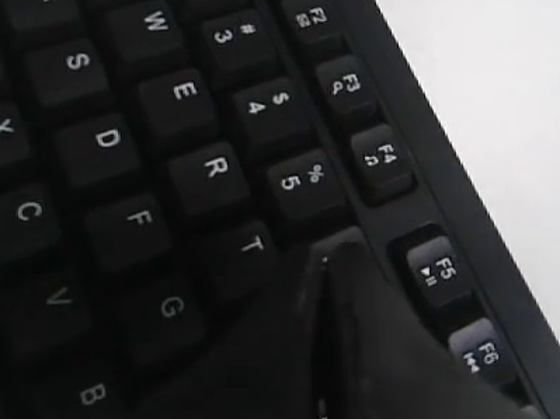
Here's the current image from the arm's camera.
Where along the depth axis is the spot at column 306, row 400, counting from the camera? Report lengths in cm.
7.1 cm

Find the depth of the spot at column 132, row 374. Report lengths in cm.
13.8 cm

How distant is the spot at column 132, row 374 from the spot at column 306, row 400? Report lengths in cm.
7.5 cm

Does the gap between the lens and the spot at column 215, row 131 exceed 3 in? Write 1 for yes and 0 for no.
1

